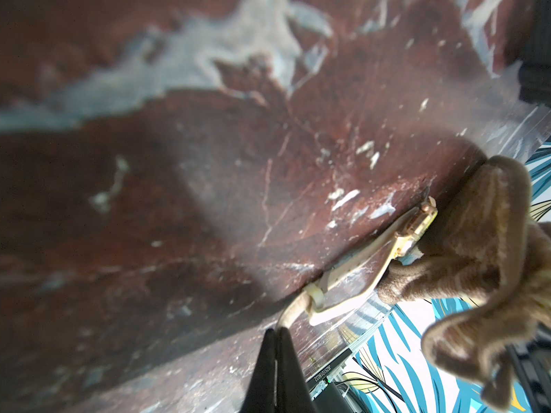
Comparing how far the surface at (276, 378) and the surface at (235, 338) are from the camera, the nearer is the surface at (276, 378).
Comparing how far the surface at (315, 95) and the surface at (507, 201) are from the camera, the nearer is the surface at (315, 95).
Comparing how far the surface at (338, 210) and the surface at (332, 129) are from the camera, the nearer is the surface at (332, 129).
